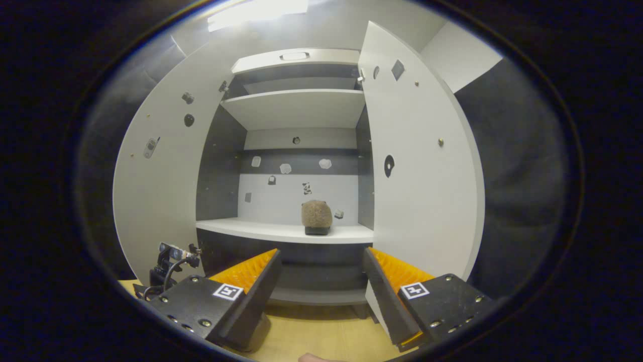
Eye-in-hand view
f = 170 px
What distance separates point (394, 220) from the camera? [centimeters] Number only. 23.4
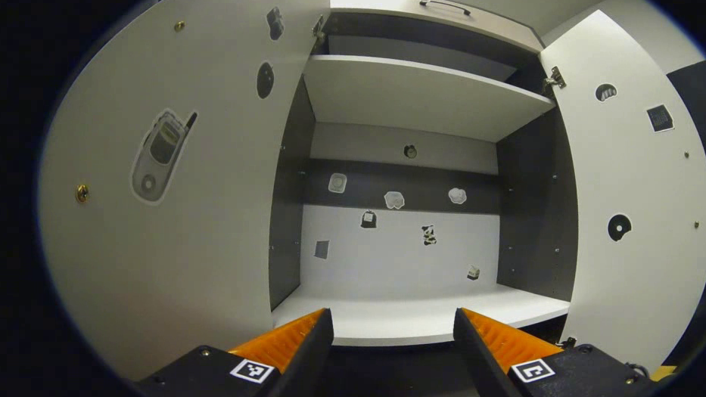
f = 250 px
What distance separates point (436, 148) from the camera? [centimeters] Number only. 56.4
